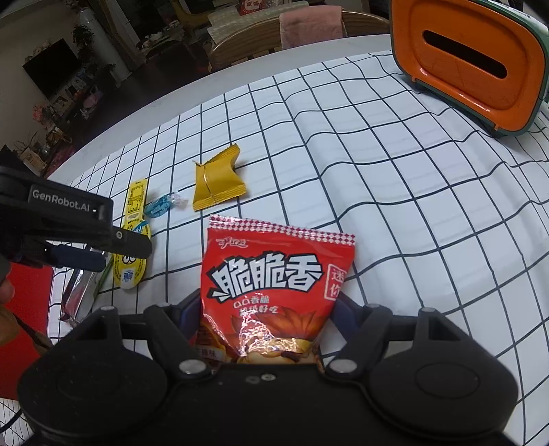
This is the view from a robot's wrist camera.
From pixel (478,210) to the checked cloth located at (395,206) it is 8 centimeters.
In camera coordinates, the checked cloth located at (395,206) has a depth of 19 centimeters.
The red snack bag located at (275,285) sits 13 centimeters from the camera.
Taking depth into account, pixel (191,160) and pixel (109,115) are 324 centimeters apart.
